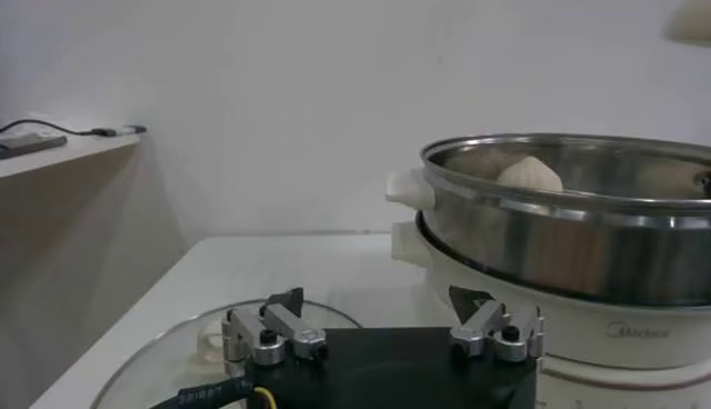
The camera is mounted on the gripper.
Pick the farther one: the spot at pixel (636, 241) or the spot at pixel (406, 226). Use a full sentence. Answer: Of the spot at pixel (636, 241) and the spot at pixel (406, 226), the camera is farther from the spot at pixel (406, 226).
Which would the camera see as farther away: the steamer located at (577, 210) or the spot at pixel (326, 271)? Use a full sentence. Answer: Comparing the spot at pixel (326, 271) and the steamer located at (577, 210), the more distant object is the spot at pixel (326, 271).
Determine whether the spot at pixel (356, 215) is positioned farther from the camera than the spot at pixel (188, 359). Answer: yes
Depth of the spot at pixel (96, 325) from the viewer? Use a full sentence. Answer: The camera depth at the spot at pixel (96, 325) is 82.8 centimeters.
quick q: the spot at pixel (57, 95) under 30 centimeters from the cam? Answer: no
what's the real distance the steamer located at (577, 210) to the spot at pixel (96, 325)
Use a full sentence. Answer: The distance separating the steamer located at (577, 210) and the spot at pixel (96, 325) is roughly 98.9 centimeters.
